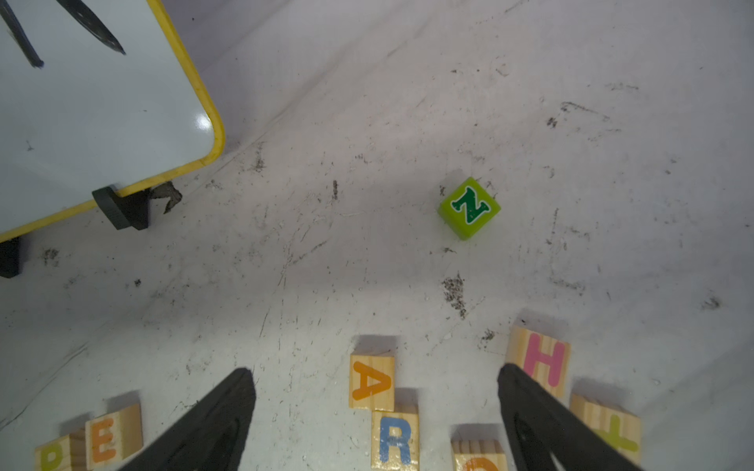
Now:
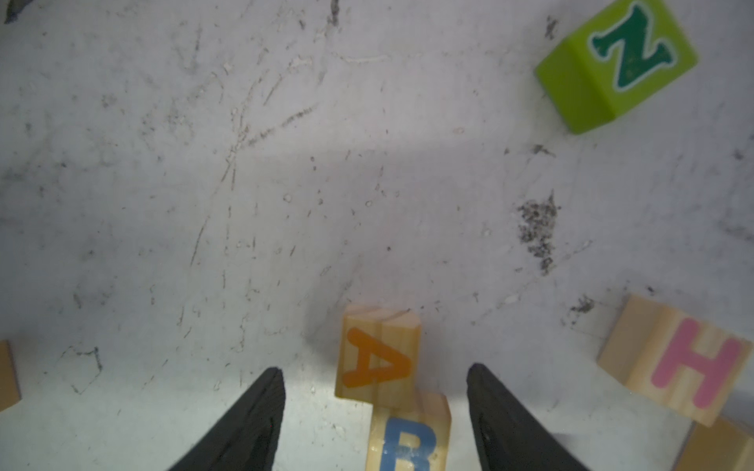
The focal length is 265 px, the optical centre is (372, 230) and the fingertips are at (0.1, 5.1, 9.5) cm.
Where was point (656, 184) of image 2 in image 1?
[511, 261]
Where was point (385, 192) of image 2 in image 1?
[369, 281]
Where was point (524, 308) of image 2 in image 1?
[455, 341]
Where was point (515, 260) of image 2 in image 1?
[445, 312]
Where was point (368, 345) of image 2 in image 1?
[365, 371]
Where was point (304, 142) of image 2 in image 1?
[323, 259]
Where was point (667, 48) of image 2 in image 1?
[485, 204]
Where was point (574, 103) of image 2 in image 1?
[457, 226]
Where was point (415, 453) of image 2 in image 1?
[399, 440]
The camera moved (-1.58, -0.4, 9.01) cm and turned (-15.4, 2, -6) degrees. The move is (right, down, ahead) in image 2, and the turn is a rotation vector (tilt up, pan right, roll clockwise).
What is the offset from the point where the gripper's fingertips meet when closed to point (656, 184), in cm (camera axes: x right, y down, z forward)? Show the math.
In image 1: (511, 261)
Lens distortion: small
Corrected for the turn = (511, 261) rotated by (15.4, -2, 6) degrees = (499, 203)
Parallax in x = 499 − 656 = -157 px
Pixels from centre = 499 − 372 = 127 px
Depth = (focal length × move right − pixels from centre × move ahead) / parallax = (265 × (-1.58) − 127 × 9.01) / (-157) = (-418.7 − 1144.27) / (-157) = -1562.97 / (-157) = 10.0 cm
Right of the camera = (x − centre x) × depth / focal length = (656 − 372) × 10.0 / 265 = 10.7 cm
Down from the camera = (y − centre y) × depth / focal length = (184 − 230) × 10.0 / 265 = -1.7 cm
Offset = (right, down, depth) − fingertips = (10.7, -1.7, 10.0) − (0.1, 5.1, 9.5) = (10.6, -6.8, 0.5) cm
Between the fingers? no
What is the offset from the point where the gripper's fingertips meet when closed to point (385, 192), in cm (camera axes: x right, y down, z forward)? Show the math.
In image 1: (369, 281)
Lens distortion: small
Corrected for the turn = (369, 281) rotated by (15.4, -2, 6) degrees = (358, 208)
Parallax in x = 358 − 385 = -27 px
Pixels from centre = 358 − 372 = -14 px
Depth = (focal length × move right − pixels from centre × move ahead) / parallax = (265 × (-1.58) − (-14) × 9.01) / (-27) = (-418.7 − (-126.14)) / (-27) = -292.56 / (-27) = 10.8 cm
Right of the camera ≈ 0.6 cm
Down from the camera ≈ -1.4 cm
Offset = (right, down, depth) − fingertips = (0.6, -1.4, 10.8) − (0.1, 5.1, 9.5) = (0.5, -6.5, 1.3) cm
Between the fingers? no
